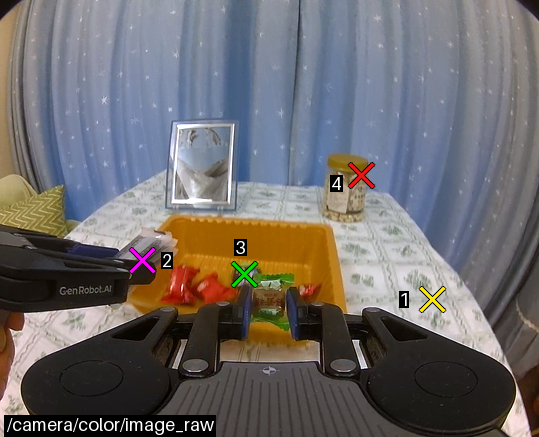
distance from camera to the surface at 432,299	32.5 centimeters
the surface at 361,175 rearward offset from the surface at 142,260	34.3 centimeters
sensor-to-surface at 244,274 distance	35.4 centimeters
